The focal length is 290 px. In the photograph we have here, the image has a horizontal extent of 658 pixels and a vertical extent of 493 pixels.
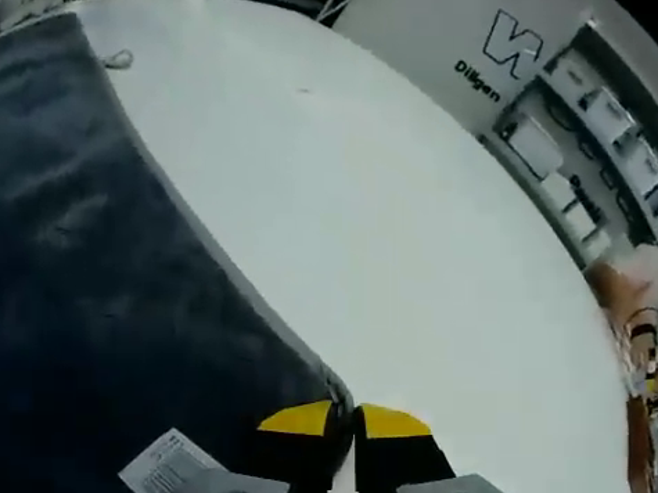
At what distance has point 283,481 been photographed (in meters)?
0.056

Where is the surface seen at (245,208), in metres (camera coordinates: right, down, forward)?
(-0.047, -0.022, 0.162)

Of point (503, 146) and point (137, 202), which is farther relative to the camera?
point (503, 146)

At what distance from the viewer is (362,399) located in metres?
0.126

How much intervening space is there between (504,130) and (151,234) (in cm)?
252.5

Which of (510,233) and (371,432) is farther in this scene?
(510,233)

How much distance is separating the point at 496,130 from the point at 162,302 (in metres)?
2.483

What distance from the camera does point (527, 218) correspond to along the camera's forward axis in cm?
50.4

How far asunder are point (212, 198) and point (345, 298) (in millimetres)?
93

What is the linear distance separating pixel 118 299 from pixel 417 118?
0.522 m

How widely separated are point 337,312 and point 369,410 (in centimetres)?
6.3

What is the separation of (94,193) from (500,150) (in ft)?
7.578

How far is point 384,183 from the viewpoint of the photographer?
25.7cm

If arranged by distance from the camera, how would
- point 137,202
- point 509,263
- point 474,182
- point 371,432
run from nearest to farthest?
point 371,432 → point 137,202 → point 509,263 → point 474,182

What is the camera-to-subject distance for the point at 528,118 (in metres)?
1.699

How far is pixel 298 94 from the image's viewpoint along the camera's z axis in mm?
296

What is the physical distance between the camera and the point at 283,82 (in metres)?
0.301

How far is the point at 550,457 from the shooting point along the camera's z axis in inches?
6.15

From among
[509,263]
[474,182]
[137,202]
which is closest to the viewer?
[137,202]

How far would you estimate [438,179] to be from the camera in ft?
1.098

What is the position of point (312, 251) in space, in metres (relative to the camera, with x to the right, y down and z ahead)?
(-0.009, 0.003, 0.167)

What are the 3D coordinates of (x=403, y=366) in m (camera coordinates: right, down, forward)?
(0.042, 0.066, 0.149)

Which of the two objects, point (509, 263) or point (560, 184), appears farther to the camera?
point (560, 184)
